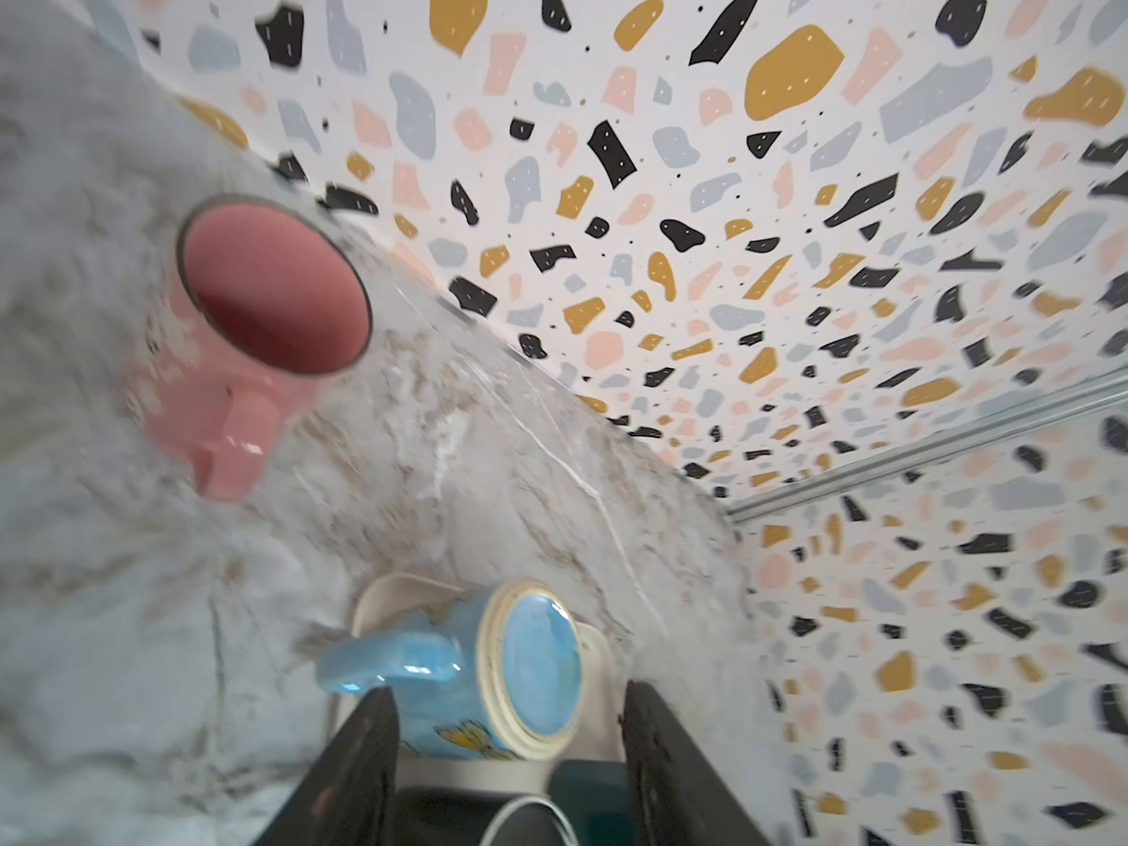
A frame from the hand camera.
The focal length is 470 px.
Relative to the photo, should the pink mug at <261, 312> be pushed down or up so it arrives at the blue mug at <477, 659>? Down
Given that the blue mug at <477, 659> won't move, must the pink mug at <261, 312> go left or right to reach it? Right
